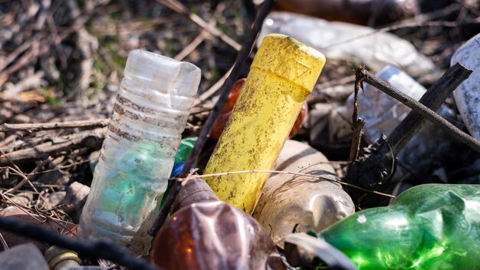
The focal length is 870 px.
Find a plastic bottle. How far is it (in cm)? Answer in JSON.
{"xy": [139, 149], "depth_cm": 79.2}
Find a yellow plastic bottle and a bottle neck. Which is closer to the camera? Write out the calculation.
Yellow plastic bottle: pixel (262, 118), depth ≈ 80.9 cm
Bottle neck: pixel (194, 194), depth ≈ 73.3 cm
Depths: 73.3 < 80.9
Answer: bottle neck
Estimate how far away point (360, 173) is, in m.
0.833
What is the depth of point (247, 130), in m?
0.812
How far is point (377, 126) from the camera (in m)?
0.959
